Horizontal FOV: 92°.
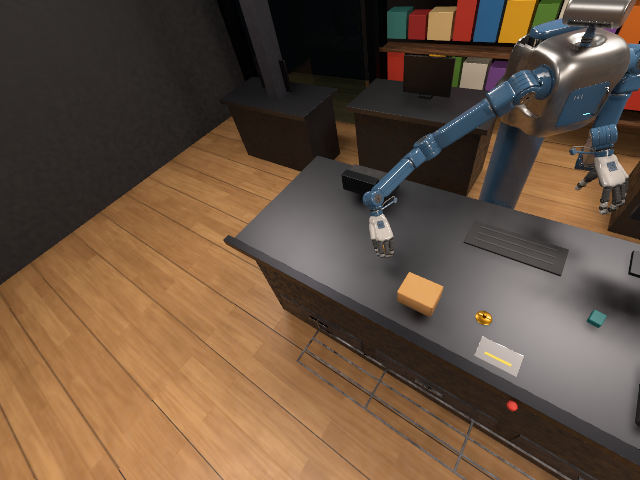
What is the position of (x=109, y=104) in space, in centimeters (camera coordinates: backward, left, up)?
(-366.6, 251.2, 161.7)

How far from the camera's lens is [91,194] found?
3.85m

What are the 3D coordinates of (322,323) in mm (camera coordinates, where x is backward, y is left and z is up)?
(-2150, -18, -584)

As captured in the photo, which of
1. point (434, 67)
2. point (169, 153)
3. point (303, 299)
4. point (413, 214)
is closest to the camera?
point (413, 214)

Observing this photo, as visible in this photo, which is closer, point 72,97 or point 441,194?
point 441,194

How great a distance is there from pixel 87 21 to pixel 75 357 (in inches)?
133.76

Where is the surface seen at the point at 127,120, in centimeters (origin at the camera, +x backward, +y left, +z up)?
(-387.9, 243.1, 150.9)

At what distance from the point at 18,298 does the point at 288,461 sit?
3.37 metres

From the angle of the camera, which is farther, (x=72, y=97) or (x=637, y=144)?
(x=72, y=97)

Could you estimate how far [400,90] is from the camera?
9.853 ft

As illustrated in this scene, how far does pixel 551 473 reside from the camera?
164.4cm

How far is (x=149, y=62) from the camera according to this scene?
384.8 centimetres

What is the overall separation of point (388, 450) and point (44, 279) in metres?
3.85

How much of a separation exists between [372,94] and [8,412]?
4.17 metres

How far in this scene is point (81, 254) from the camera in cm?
352.5

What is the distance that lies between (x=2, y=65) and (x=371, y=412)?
4357 millimetres

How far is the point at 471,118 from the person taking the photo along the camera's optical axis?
1.50 metres

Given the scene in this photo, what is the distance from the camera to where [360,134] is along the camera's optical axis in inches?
126.23

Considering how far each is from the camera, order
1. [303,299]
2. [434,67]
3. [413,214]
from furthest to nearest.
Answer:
[434,67] → [303,299] → [413,214]

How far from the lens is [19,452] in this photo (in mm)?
2238

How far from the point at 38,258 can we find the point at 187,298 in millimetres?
2242

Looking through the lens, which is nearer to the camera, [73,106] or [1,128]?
[1,128]

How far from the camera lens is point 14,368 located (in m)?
2.71
